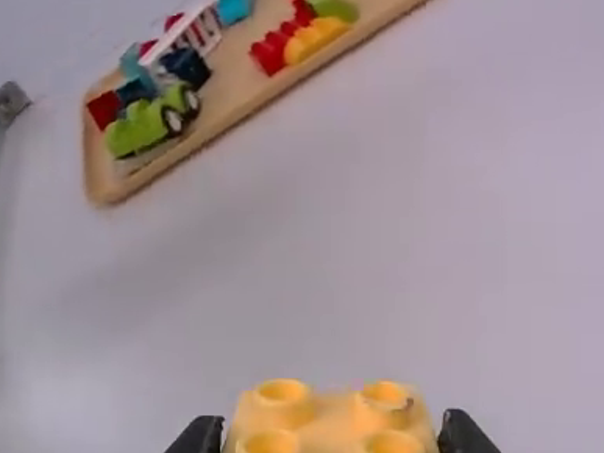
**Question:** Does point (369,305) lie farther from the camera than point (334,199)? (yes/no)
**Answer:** No

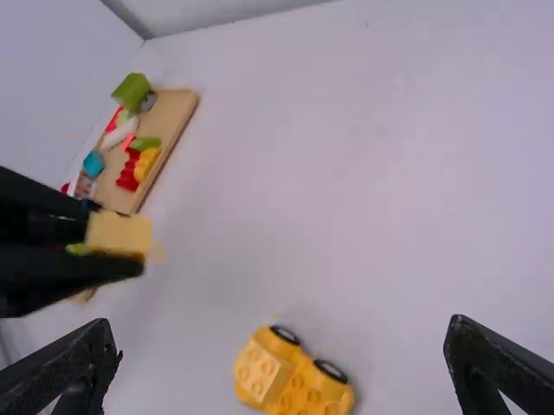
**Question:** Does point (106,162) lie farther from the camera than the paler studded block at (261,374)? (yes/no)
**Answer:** Yes

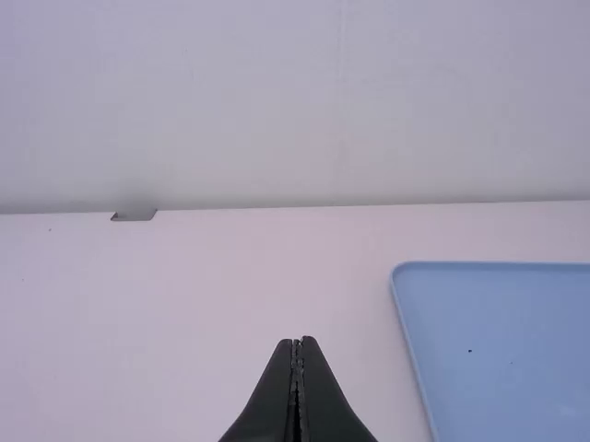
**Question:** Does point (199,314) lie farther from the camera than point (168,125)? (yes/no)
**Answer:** No

